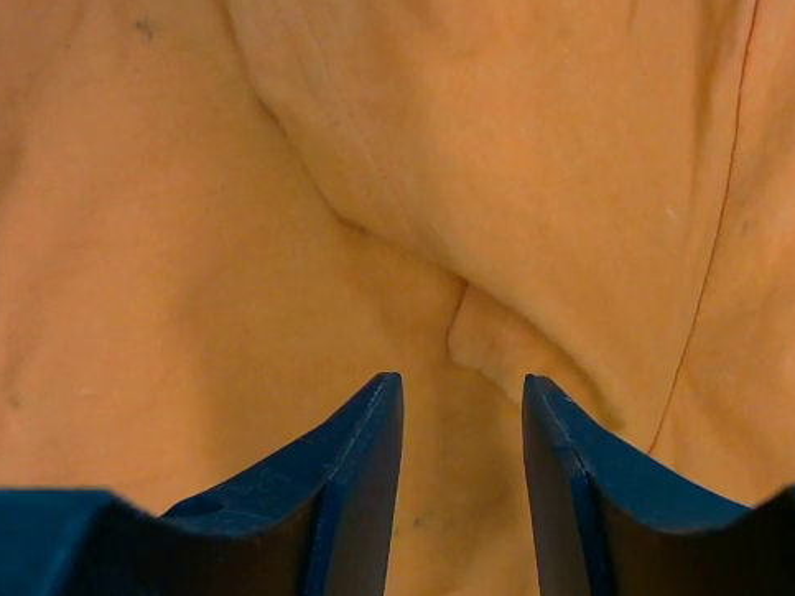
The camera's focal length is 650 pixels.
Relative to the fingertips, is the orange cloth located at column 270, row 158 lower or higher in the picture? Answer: higher
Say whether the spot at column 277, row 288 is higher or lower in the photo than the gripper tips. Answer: higher
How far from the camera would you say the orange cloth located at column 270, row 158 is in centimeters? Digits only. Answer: 18.7
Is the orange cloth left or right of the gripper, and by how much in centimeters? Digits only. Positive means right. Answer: -5.5
